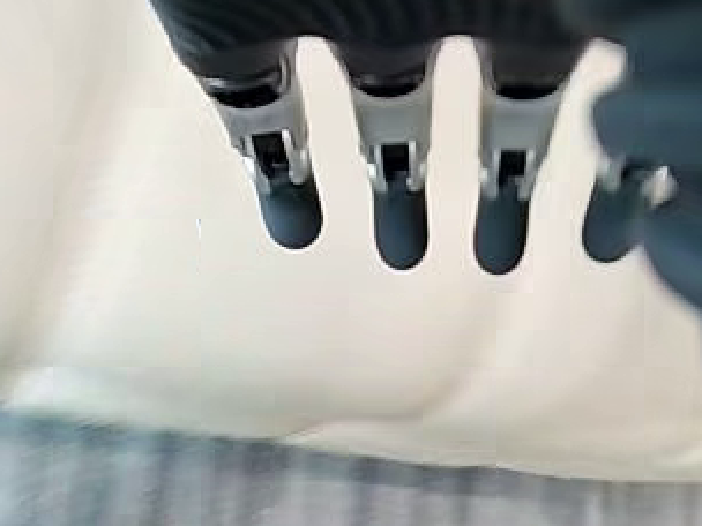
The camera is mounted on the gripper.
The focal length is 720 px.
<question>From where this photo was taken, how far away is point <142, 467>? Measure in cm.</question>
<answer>66.1cm</answer>
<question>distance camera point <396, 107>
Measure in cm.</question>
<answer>16.0cm</answer>
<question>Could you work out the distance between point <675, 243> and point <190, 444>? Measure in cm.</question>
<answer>66.2cm</answer>
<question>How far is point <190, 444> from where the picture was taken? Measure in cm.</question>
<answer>67.8cm</answer>
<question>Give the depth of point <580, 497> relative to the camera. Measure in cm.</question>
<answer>79.1cm</answer>
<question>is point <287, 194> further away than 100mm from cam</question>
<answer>Yep</answer>
